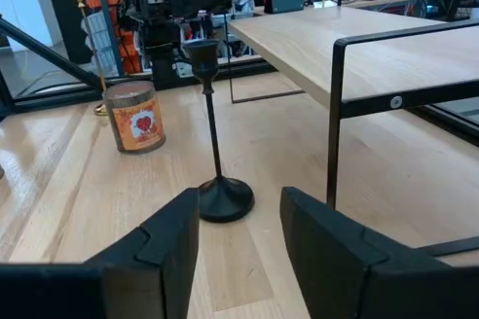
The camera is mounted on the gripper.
The object referred to as the tin can seen at column 132, row 105 is roughly 10.7 cm long.
The picture puts the black holder seen at column 225, row 194 at a depth of 32.4 cm.
The distance of the black holder seen at column 225, row 194 from the tin can seen at column 132, row 105 is about 19.0 cm.
The true width of the tin can seen at column 132, row 105 is 7.0 cm.
